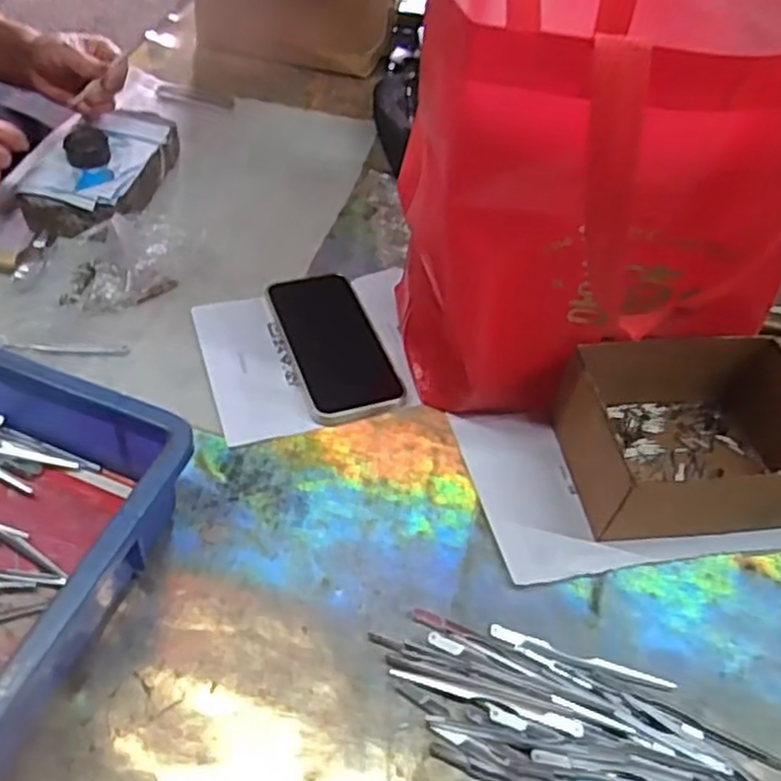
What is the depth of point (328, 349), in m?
0.578
